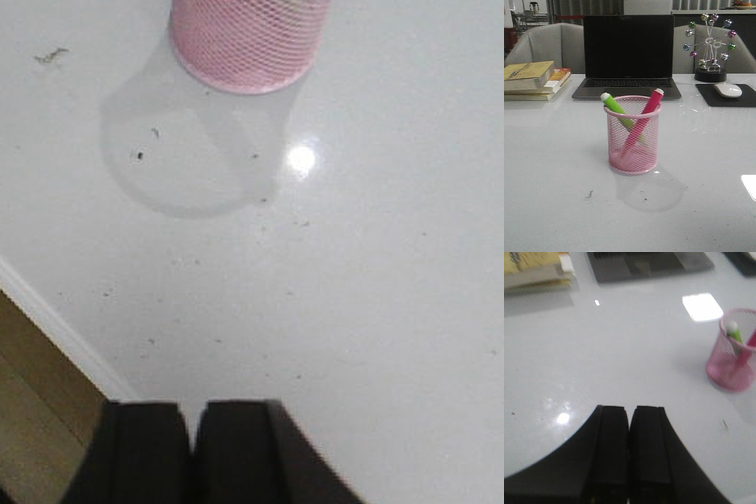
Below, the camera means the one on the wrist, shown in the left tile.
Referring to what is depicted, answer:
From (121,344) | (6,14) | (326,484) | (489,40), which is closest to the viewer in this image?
(326,484)

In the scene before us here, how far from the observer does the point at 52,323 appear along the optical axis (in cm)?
30.9

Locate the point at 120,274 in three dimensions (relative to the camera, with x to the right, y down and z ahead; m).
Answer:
(-0.061, 0.011, 0.321)

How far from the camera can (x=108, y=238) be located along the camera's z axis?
327 millimetres

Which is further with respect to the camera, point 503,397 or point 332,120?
point 332,120

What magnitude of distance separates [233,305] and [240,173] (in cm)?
7.0

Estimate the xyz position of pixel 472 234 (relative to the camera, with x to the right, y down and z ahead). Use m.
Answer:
(0.106, -0.008, 0.355)

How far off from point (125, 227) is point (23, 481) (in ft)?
2.65

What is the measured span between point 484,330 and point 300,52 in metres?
0.16

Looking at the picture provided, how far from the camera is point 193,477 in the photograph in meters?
0.10

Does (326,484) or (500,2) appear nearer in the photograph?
(326,484)

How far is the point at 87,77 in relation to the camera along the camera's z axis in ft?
1.19

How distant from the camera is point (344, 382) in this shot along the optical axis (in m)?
0.32

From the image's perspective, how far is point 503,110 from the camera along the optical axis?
0.39 m

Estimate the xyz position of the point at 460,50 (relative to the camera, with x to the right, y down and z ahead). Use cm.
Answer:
(11.2, -10.9, 40.0)

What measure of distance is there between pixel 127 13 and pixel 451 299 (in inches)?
8.84

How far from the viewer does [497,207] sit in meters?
0.36

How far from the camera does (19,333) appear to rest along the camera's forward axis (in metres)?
1.09

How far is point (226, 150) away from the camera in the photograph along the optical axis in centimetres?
35.6

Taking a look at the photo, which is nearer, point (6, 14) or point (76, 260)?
point (76, 260)

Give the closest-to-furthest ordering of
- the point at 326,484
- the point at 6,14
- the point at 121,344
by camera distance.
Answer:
1. the point at 326,484
2. the point at 121,344
3. the point at 6,14

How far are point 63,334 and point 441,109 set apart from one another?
8.93 inches

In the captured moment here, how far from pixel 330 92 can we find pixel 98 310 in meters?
0.17
